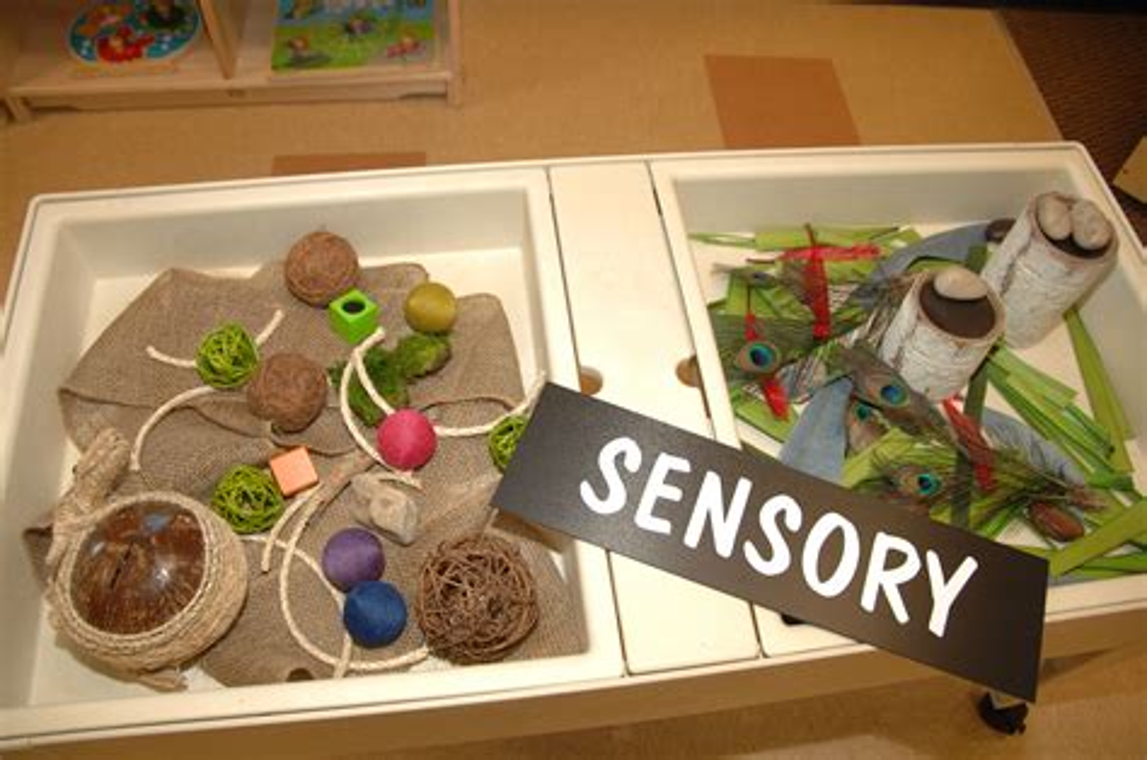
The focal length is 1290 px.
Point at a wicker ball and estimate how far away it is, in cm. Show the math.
Pixel: (475, 599)
Edge pixels: (465, 661), (487, 536)
Apparent size = √((487 − 465)² + (661 − 536)²) = 127 px
True size ≈ 10.7 cm
Depth = focal length × true size / apparent size = 1290 × 10.7 / 127 = 108.7 cm
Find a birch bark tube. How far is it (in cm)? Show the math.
Pixel: (1039, 277)
Edge pixels: (1007, 342), (1073, 199)
Apparent size = √((1073 − 1007)² + (342 − 199)²) = 157 px
True size ≈ 15.1 cm
Depth = focal length × true size / apparent size = 1290 × 15.1 / 157 = 124.1 cm
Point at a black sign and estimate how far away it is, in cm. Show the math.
Pixel: (780, 540)
Edge pixels: (519, 444), (1041, 637)
Apparent size = √((1041 − 519)² + (637 − 444)²) = 557 px
True size ≈ 45.8 cm
Depth = focal length × true size / apparent size = 1290 × 45.8 / 557 = 106.1 cm
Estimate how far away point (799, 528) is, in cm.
106.3
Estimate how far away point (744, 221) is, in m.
1.369
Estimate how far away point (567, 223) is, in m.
1.257
